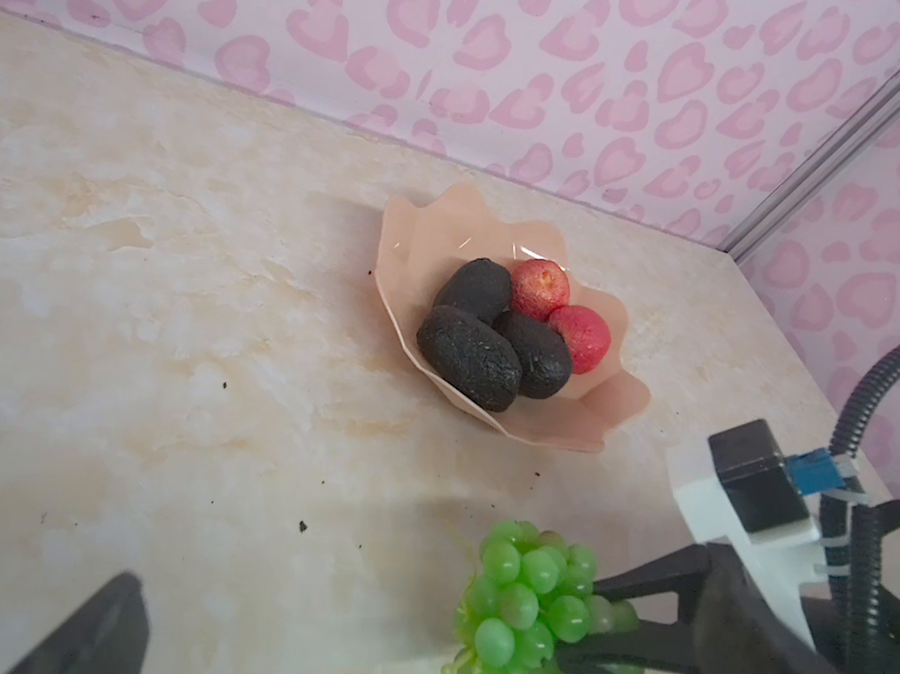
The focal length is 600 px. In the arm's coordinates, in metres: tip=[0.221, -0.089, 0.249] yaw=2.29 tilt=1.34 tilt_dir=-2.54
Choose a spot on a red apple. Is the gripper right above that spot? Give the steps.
Red apple: at (577, 323)
Where the gripper would land: below the picture
Error right in the picture ≈ 0.240 m
Error up in the picture ≈ 0.306 m
Picture right, in the arm's axes = (cos(yaw), sin(yaw)) = (cos(2.29), sin(2.29)) = (-0.659, 0.752)
Picture up, in the arm's axes = (-sin(yaw), cos(yaw)) = (-0.752, -0.659)
Move = error right × picture right + error up × picture up = 0.240 × (-0.659, 0.752) + 0.306 × (-0.752, -0.659) = (-0.388, -0.021) m
Goal = tip + move = (0.221, -0.089) + (-0.388, -0.021) = (-0.167, -0.110) m
Length of the move = √((-0.388)² + (-0.021)²) = 0.389 m
Lined up (within 0.02 m)? 0.389 ≥ 0.02, so no
